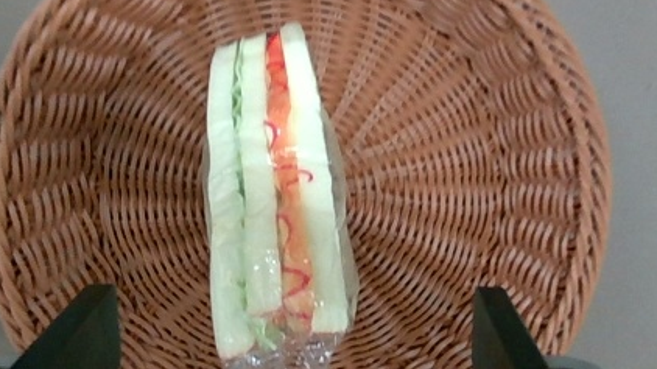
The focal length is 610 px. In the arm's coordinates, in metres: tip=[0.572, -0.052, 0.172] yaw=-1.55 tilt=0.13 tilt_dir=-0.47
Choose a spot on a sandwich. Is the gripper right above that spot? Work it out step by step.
Sandwich: pixel (276, 196)
Spot straight below the gripper: (301, 242)
Error right in the picture ≈ -0.009 m
Error up in the picture ≈ 0.015 m
Picture right, in the arm's axes = (cos(yaw), sin(yaw)) = (cos(-1.55), sin(-1.55)) = (0.021, -1.000)
Picture up, in the arm's axes = (-sin(yaw), cos(yaw)) = (1.000, 0.021)
Move = error right × picture right + error up × picture up = -0.009 × (0.021, -1.000) + 0.015 × (1.000, 0.021) = (0.015, 0.009) m
Goal = tip + move = (0.572, -0.052) + (0.015, 0.009) = (0.587, -0.043) m
Distance to move = √(0.015² + 0.009²) = 0.017 m
Lined up (within 0.02 m)? 0.017 < 0.02, so yes
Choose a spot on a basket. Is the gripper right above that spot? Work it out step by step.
Basket: pixel (466, 112)
Spot straight below the gripper: (301, 242)
Error right in the picture ≈ 0.087 m
Error up in the picture ≈ 0.038 m
Picture right, in the arm's axes = (cos(yaw), sin(yaw)) = (cos(-1.55), sin(-1.55)) = (0.021, -1.000)
Picture up, in the arm's axes = (-sin(yaw), cos(yaw)) = (1.000, 0.021)
Move = error right × picture right + error up × picture up = 0.087 × (0.021, -1.000) + 0.038 × (1.000, 0.021) = (0.040, -0.086) m
Goal = tip + move = (0.572, -0.052) + (0.040, -0.086) = (0.612, -0.138) m
Distance to move = √(0.040² + (-0.086)²) = 0.095 m
Lined up (within 0.02 m)? 0.095 ≥ 0.02, so no
